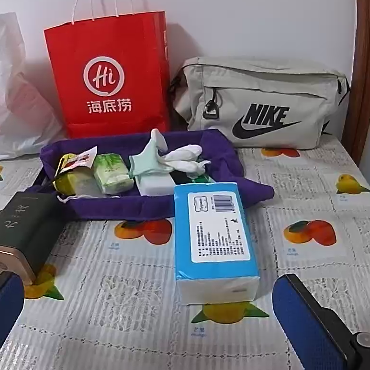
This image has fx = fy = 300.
Q: how wide would u say the blue tissue pack seen at (215, 243) is
Use a full sentence.
A: The estimated width of the blue tissue pack seen at (215, 243) is 8.8 centimeters.
Q: How do the purple fabric tray seen at (143, 207) and the rigid dark tin seen at (21, 236) compare, which is closer to the camera? Use a full sentence.
A: Measured from the camera, the closer of the purple fabric tray seen at (143, 207) and the rigid dark tin seen at (21, 236) is the rigid dark tin.
Q: Say the depth of the blue tissue pack seen at (215, 243). Use a full sentence.
A: As far as I can tell, the blue tissue pack seen at (215, 243) is 31.8 centimeters from the camera.
Q: Could you estimate how far the glossy fruit-print tablecloth seen at (124, 348) is from the camera? Use a full sentence.
A: The glossy fruit-print tablecloth seen at (124, 348) appears at a camera distance of 28.3 centimeters.
